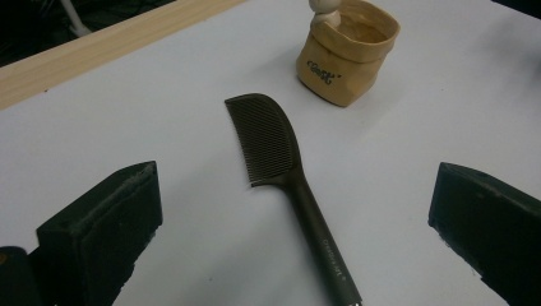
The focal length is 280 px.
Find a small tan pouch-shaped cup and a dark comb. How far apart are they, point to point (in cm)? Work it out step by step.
Small tan pouch-shaped cup: at (346, 52), depth: about 24.1 cm
Dark comb: at (287, 177), depth: about 22.9 cm
Difference across the image: about 12.0 cm
Depth difference = 24.1 - 22.9 = 1.2 cm
Distance = sqrt(difference across the image^2 + depth difference^2) = sqrt(12.0^2 + 1.2^2) = 12.1 cm
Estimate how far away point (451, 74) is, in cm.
33.8
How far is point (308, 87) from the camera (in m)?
0.306
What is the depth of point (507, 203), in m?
0.065
